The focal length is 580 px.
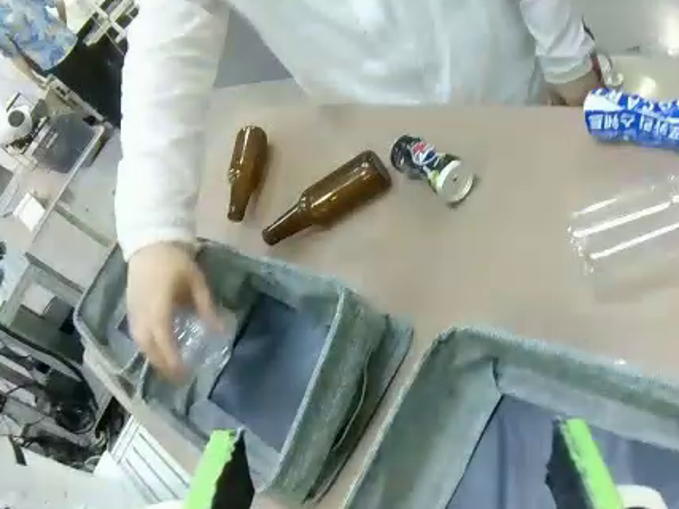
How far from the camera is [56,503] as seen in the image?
835 mm

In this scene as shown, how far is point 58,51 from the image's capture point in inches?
146.58

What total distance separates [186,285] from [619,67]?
1.711 m

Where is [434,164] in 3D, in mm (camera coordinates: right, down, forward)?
(107, -103, 641)

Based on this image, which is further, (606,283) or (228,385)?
(228,385)

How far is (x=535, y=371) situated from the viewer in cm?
46.6

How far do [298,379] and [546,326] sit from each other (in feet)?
0.967

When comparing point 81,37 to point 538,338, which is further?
point 81,37

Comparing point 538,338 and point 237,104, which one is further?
point 237,104

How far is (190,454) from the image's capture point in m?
0.715

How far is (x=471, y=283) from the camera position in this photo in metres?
0.582

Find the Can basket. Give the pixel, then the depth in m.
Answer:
[396, 455], 0.458 m

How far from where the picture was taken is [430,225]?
662 mm

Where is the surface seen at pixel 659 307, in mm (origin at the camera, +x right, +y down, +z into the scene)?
(275, 45, 442)

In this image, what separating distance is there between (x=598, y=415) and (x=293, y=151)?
26.30 inches

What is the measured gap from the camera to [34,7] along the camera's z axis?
3.491 meters

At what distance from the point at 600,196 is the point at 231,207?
567 mm

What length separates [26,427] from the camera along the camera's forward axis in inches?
84.14
